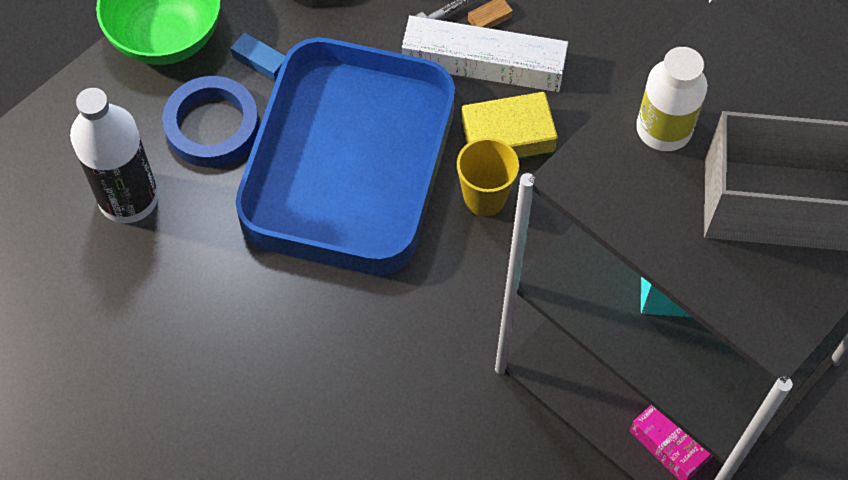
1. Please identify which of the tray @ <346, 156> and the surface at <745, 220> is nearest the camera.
The surface at <745, 220>
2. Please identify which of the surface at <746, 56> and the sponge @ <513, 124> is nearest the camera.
The surface at <746, 56>
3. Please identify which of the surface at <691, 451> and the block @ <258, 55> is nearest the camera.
The surface at <691, 451>
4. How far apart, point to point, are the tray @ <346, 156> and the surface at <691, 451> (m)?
Roughly 0.51 m
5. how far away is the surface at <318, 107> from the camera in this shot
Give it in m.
Roughly 1.66 m
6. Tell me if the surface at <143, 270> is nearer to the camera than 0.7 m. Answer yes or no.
No
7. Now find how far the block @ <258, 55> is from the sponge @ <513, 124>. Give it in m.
Roughly 0.31 m
